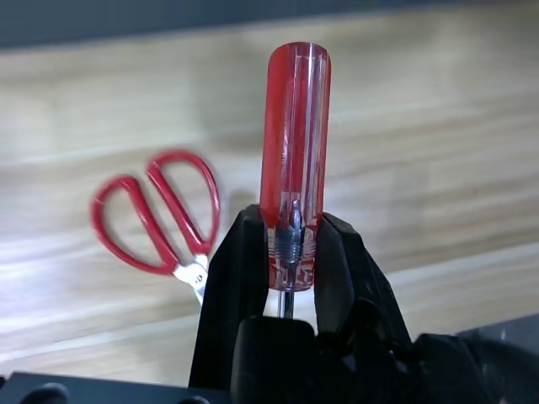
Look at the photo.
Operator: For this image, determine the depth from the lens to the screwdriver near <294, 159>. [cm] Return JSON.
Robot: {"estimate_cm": 12.2}
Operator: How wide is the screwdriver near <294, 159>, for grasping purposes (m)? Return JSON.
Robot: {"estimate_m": 0.024}
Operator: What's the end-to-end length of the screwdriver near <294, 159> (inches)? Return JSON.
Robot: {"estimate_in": 3.7}
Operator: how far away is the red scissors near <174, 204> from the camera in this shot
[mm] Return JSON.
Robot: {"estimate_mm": 258}
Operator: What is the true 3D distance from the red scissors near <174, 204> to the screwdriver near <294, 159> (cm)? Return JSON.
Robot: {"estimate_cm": 15.9}
